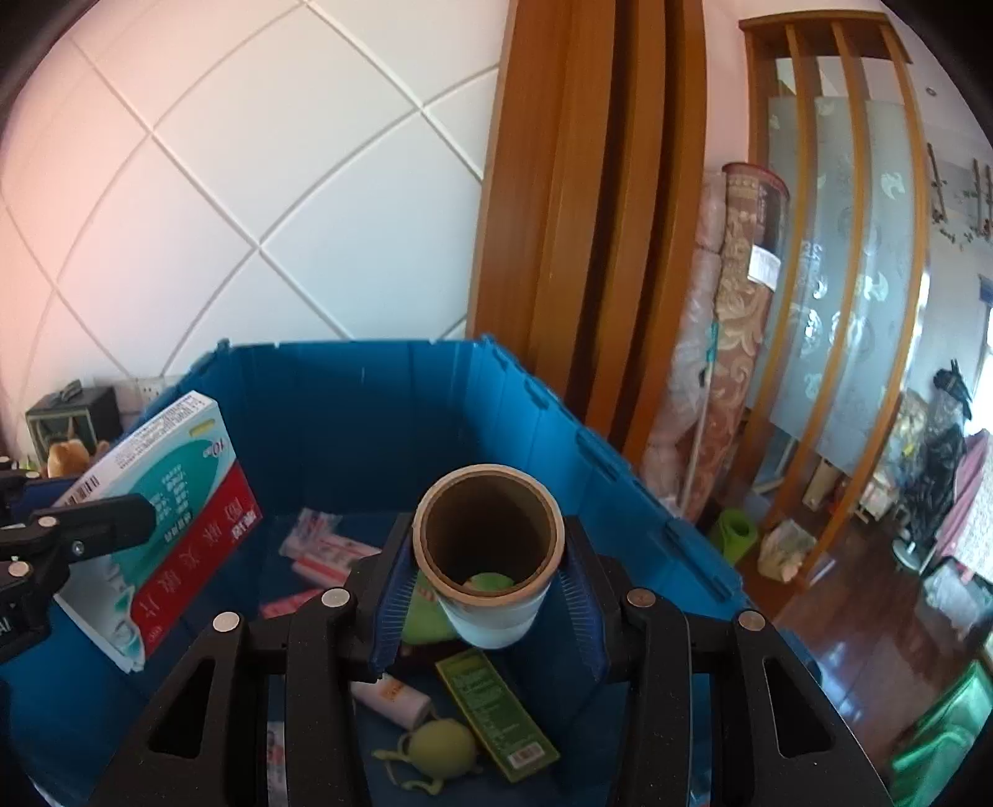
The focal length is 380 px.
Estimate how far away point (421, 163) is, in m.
0.61
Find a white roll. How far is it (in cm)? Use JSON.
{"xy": [491, 553], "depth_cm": 14.8}
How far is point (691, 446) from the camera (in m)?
0.99
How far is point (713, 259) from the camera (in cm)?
81.6
